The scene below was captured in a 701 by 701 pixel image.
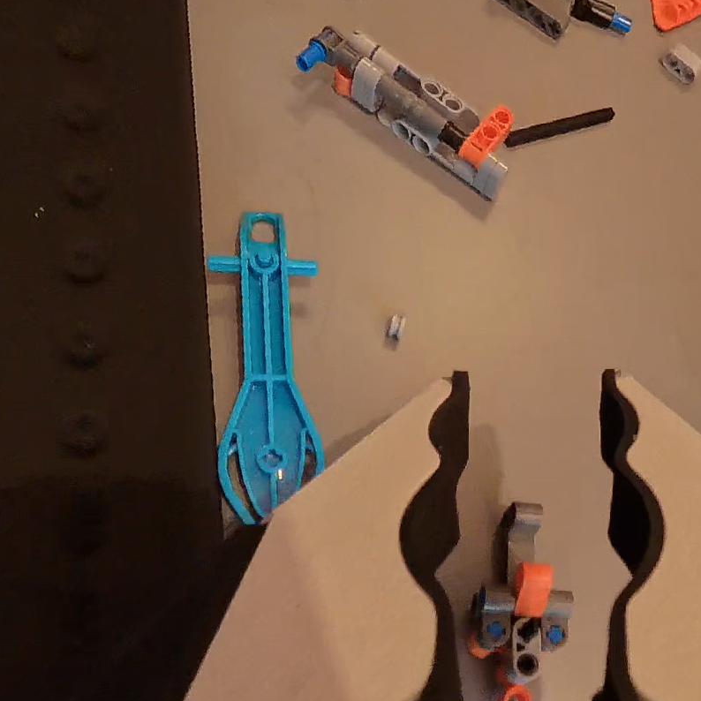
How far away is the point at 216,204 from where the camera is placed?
234 mm

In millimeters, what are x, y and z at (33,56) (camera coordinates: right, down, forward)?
(-74, -72, 223)

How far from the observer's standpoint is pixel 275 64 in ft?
0.846

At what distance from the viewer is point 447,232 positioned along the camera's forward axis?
0.238 meters

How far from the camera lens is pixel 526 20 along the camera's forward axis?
0.924 feet

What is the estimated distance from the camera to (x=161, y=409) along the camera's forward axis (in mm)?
187

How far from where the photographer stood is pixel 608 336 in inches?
8.96

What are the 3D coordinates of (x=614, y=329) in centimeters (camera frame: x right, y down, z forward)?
(9.0, -0.7, 22.9)

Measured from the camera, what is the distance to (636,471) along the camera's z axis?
9.4 centimetres

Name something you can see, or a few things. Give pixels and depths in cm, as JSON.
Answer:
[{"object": "small orange-grey assembly", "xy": [519, 609], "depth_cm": 17.0}]

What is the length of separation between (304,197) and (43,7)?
3.03 inches

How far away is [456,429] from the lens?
0.119m
